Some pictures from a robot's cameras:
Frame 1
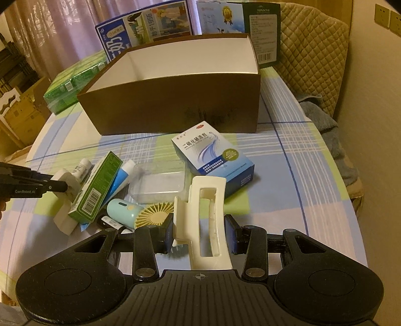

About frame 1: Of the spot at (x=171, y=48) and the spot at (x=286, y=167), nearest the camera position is the spot at (x=286, y=167).
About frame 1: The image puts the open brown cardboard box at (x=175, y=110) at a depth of 0.31 m.
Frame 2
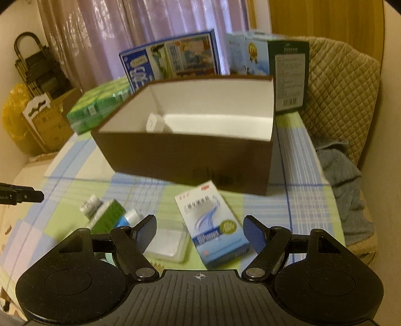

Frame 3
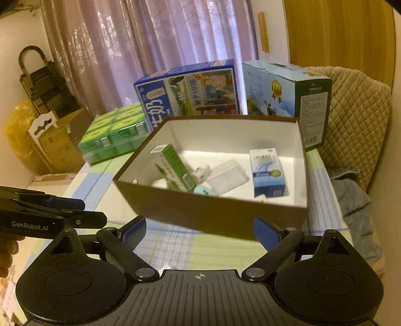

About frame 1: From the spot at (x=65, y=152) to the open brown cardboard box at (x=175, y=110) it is 0.32 m.
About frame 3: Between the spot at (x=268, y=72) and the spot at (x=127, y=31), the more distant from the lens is the spot at (x=127, y=31).
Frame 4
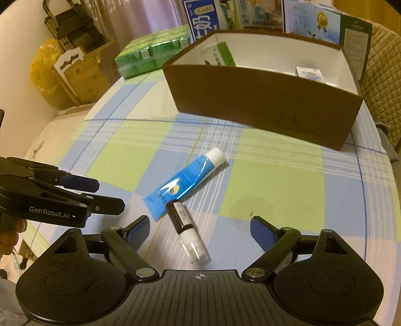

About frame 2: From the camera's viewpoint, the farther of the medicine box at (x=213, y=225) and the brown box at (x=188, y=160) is the brown box.
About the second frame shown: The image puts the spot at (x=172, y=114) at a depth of 0.54 m.
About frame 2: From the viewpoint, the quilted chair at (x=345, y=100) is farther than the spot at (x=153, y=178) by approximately 0.12 m.
